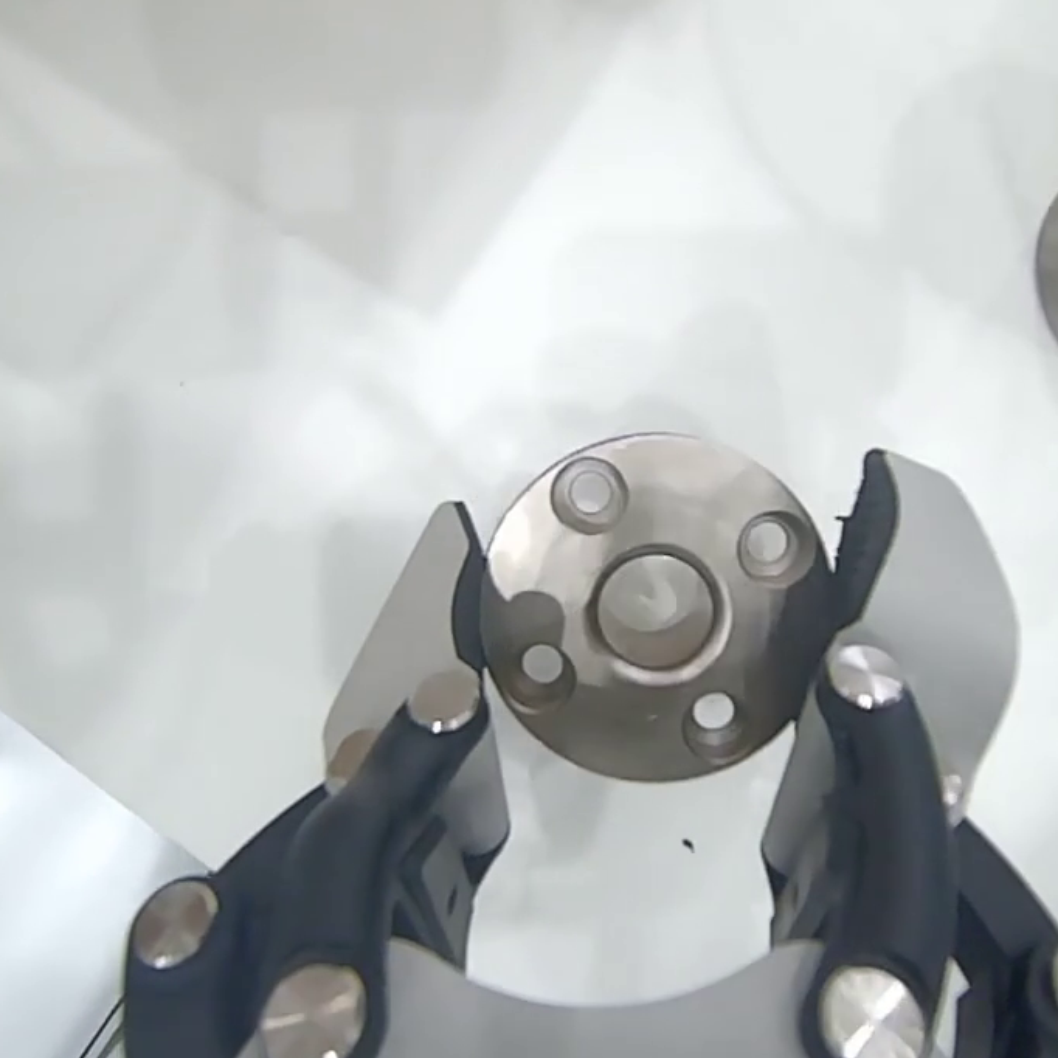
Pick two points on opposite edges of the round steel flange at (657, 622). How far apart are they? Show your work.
Actual size ≈ 5.2 cm
Edge pixels: (657, 435), (657, 781)
Size in the image = 781 − 435 = 346 px
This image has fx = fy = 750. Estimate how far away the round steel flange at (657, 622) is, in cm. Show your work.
Distance from the camera = focal length × actual size ÷ size in the image = 750 × 5.2 ÷ 346 = 11.3 cm
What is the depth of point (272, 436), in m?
0.147
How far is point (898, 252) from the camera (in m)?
0.151
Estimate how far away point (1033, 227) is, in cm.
15.2
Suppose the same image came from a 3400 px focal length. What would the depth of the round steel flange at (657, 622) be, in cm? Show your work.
Distance from the camera = focal length × actual size ÷ size in the image = 3400 × 5.2 ÷ 346 = 51.1 cm
